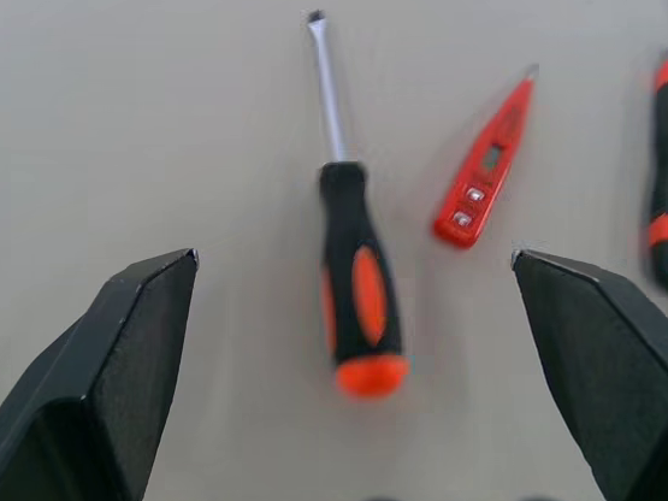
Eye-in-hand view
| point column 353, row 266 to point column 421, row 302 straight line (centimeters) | 3 |
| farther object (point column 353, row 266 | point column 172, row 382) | point column 353, row 266 |
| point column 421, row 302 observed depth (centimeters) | 18 |
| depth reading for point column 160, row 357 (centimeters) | 8 |
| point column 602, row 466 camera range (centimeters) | 7 |
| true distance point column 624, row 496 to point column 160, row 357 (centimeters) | 7 |
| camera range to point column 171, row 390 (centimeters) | 8 |
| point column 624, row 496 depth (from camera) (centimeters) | 7 |
